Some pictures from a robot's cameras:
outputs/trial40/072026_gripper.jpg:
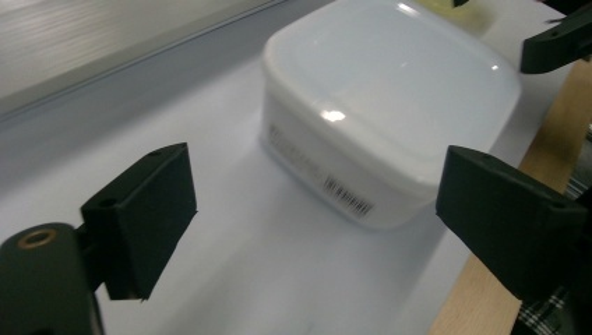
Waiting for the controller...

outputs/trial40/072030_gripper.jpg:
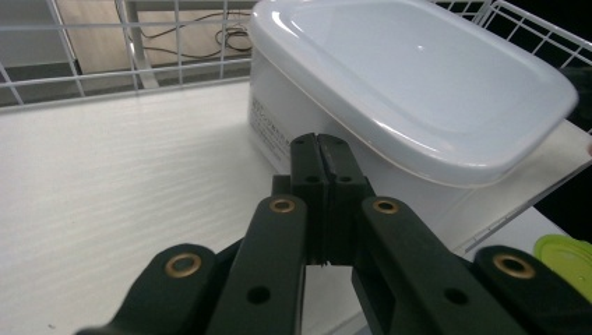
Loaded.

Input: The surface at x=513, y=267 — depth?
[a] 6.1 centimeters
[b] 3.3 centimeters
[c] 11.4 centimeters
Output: a
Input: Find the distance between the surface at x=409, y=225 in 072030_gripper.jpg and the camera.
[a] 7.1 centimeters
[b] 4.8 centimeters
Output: a
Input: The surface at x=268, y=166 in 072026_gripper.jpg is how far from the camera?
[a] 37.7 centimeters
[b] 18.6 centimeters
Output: b
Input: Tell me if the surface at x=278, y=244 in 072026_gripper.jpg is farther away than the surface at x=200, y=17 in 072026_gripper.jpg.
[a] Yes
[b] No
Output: b
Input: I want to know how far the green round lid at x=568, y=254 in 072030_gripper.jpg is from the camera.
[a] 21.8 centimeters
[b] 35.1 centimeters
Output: b
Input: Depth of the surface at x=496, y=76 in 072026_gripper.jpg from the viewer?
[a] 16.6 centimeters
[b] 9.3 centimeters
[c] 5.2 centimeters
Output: a
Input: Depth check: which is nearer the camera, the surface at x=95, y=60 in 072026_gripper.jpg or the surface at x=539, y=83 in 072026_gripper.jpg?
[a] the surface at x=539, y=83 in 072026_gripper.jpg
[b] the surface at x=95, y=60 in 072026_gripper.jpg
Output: b
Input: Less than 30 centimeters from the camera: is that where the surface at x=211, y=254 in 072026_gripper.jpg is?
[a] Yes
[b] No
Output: a
